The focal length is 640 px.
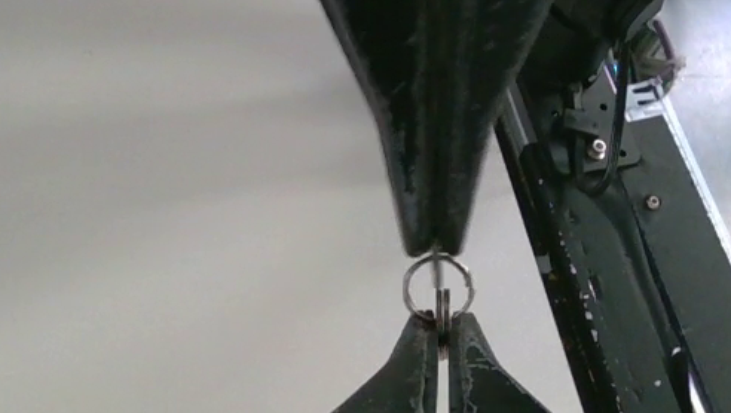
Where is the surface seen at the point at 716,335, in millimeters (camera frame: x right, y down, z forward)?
(235, 86, 396)

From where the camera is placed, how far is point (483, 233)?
0.427 m

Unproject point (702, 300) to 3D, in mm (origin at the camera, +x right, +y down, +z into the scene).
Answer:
(229, 64, 406)

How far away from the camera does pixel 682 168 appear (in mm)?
451

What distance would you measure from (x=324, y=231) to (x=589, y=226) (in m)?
0.181

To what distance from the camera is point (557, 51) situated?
1.425 ft

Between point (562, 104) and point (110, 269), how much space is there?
0.320m

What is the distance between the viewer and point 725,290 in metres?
0.410

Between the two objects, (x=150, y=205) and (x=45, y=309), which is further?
(x=150, y=205)

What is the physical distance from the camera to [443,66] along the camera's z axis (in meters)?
0.097

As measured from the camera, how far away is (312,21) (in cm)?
49.4

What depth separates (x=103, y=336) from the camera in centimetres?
38.4

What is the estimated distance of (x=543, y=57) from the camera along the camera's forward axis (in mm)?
445

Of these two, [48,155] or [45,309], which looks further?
[48,155]

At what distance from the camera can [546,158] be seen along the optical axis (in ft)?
1.472

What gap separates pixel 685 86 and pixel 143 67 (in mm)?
406

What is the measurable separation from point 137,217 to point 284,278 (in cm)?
9.8

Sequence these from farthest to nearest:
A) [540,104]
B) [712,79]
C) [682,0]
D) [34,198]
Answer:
1. [682,0]
2. [712,79]
3. [540,104]
4. [34,198]

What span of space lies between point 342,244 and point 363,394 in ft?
1.057

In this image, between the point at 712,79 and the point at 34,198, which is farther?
the point at 712,79

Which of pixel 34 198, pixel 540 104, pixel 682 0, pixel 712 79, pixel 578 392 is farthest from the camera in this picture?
pixel 682 0

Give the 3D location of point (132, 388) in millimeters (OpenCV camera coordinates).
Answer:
(-129, 103, 372)

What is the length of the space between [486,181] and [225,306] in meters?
0.192
